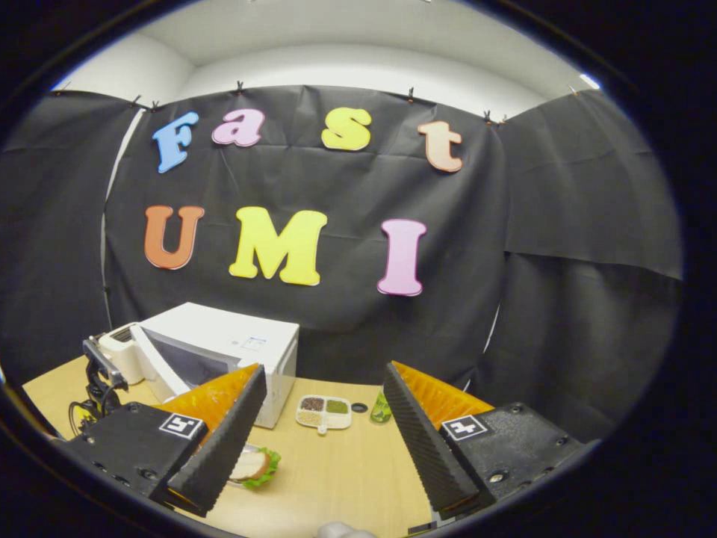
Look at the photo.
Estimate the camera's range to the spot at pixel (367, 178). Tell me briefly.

The distance between the lens and the spot at pixel (367, 178) is 87.4 cm.

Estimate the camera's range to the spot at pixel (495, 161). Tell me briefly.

The distance between the lens and the spot at pixel (495, 161) is 85.2 cm.

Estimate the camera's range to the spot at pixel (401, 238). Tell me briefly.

The distance between the lens and the spot at pixel (401, 238) is 88.2 cm.

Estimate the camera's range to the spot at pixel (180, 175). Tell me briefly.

The distance between the lens and the spot at pixel (180, 175) is 74.8 cm.

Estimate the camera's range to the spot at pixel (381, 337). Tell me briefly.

The distance between the lens and the spot at pixel (381, 337) is 90.1 cm.

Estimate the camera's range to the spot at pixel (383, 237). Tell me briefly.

The distance between the lens and the spot at pixel (383, 237) is 88.7 cm.

